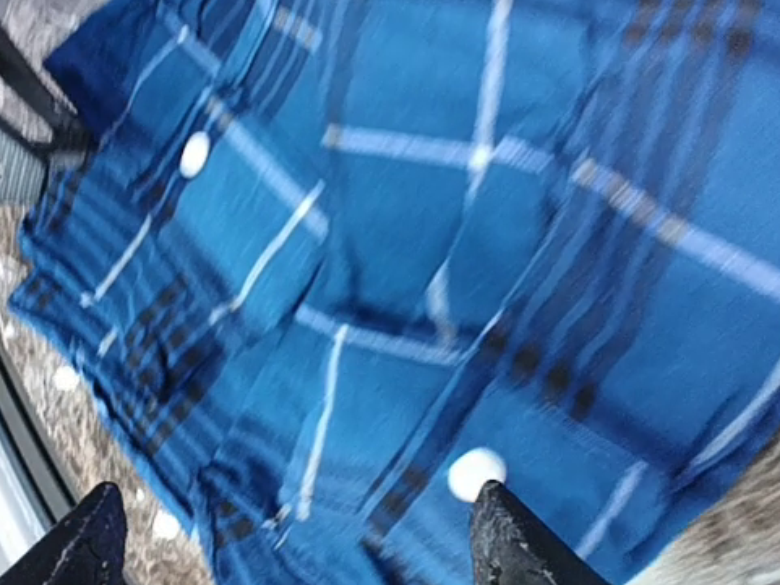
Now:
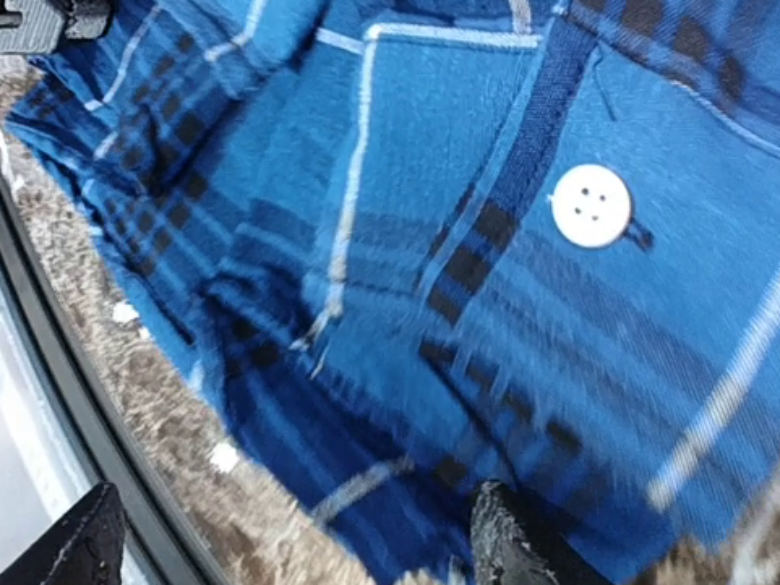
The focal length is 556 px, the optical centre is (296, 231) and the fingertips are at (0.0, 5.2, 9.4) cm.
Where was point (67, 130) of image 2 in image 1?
[66, 320]
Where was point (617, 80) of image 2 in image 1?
[502, 403]
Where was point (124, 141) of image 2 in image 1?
[138, 361]
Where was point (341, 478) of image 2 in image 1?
out of view
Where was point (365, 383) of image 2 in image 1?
[314, 554]
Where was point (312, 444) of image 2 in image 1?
out of view
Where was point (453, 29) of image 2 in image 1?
[399, 340]
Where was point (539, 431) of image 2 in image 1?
out of view
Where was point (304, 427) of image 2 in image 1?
out of view
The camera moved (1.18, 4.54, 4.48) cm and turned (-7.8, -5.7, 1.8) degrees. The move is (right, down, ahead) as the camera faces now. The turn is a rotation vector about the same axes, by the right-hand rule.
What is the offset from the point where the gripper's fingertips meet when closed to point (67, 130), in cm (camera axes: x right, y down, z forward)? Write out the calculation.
Same point in image 1: (66, 320)
Lens distortion: too large to triangulate
Estimated depth ~ 18.6 cm
Right of the camera ~ -8.3 cm
Down from the camera ~ -3.6 cm
Offset = (right, down, depth) - fingertips = (-8.3, -3.6, 18.6) - (0.0, 5.2, 9.4) = (-8.3, -8.8, 9.2) cm
Between the fingers? no
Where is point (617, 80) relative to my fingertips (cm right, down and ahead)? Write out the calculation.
Same point in image 1: (502, 403)
Lens distortion: too large to triangulate
Estimated depth ~ 7.4 cm
Right of the camera ~ 4.9 cm
Down from the camera ~ -2.3 cm
Offset = (right, down, depth) - fingertips = (4.9, -2.3, 7.4) - (0.0, 5.2, 9.4) = (4.9, -7.5, -2.0) cm
Between the fingers? no
